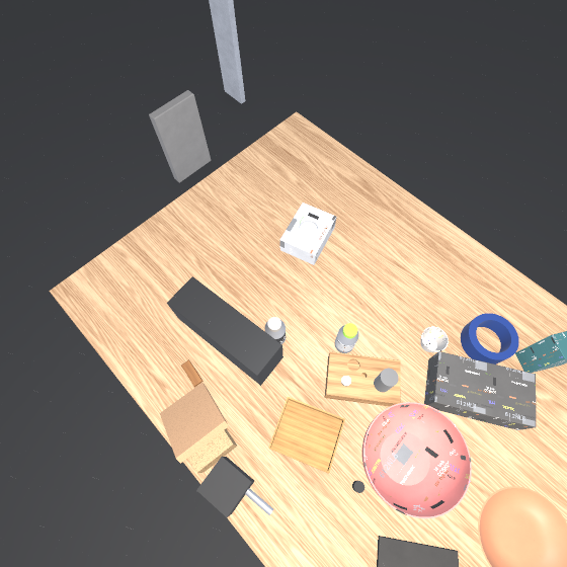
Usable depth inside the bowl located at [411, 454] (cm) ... 8.4 cm
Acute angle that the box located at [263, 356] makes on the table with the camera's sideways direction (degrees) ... 38 degrees
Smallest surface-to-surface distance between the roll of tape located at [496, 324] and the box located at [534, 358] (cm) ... 1.6 cm
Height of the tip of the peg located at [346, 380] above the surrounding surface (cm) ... 0.8 cm
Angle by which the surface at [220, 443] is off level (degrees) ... 0 degrees
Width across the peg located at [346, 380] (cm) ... 2.1 cm
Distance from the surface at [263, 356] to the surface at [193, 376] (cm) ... 18.9 cm
